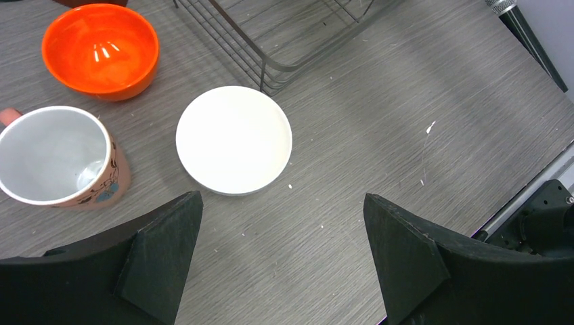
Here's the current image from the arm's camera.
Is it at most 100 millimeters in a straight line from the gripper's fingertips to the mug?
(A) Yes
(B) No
B
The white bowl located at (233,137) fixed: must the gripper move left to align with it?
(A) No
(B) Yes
B
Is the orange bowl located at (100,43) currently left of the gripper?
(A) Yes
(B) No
A
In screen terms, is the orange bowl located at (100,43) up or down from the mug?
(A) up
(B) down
A
